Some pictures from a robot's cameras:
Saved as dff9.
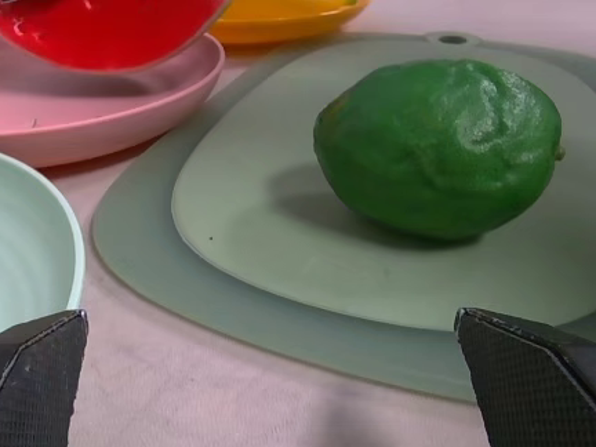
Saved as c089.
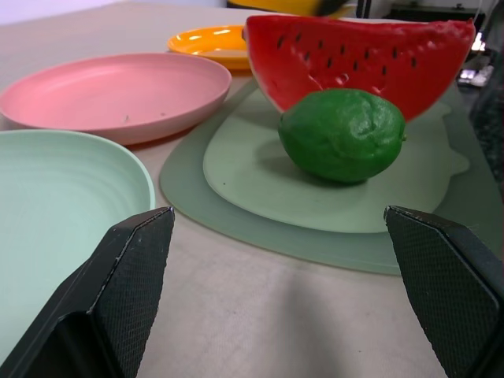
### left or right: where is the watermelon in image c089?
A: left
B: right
B: right

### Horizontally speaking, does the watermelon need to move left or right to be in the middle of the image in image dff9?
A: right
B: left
A: right

